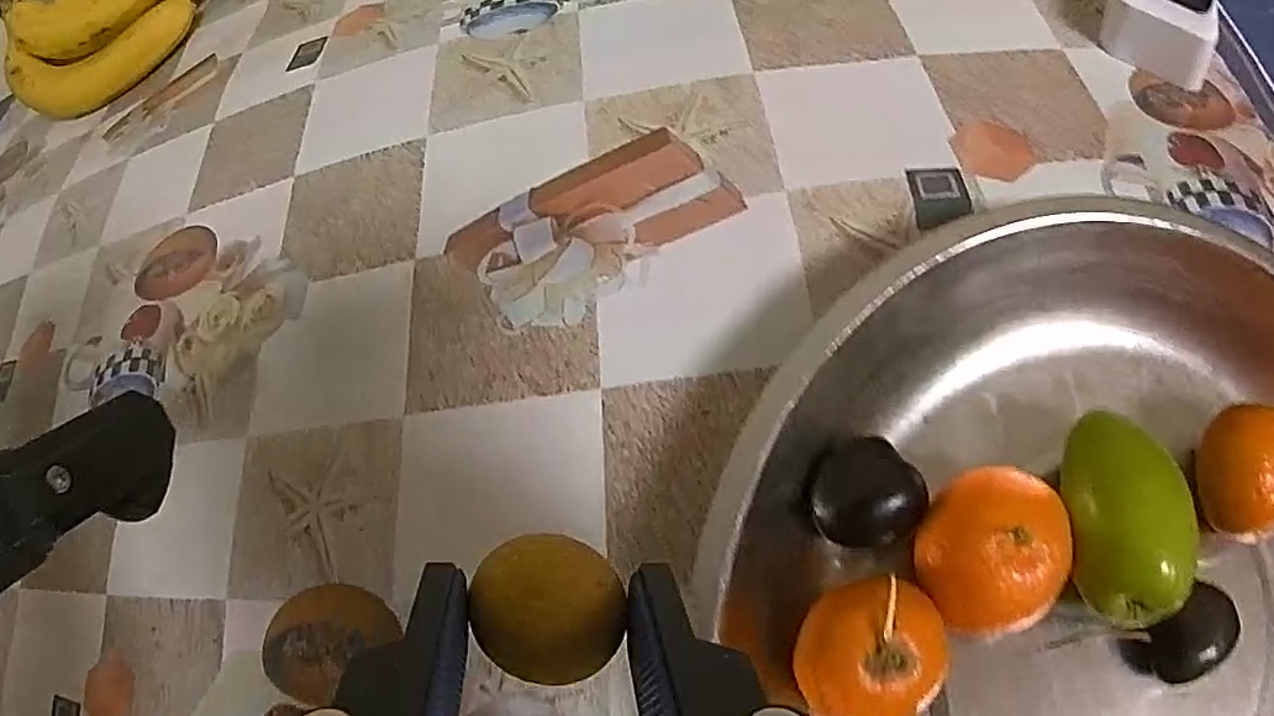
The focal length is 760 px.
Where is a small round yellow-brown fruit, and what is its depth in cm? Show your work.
Pixel: (545, 604)
Endpoints: (547, 535), (547, 684)
Size in pixels = 684 - 535 = 149 px
Real size: about 2.5 cm
Distance = focal length * real size / size in pixels = 760 * 2.5 / 149 = 12.8 cm
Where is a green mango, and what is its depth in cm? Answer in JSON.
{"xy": [1135, 532], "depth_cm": 13.0}
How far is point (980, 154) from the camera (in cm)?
21.7
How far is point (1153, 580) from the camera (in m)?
0.126
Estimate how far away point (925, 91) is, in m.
0.234
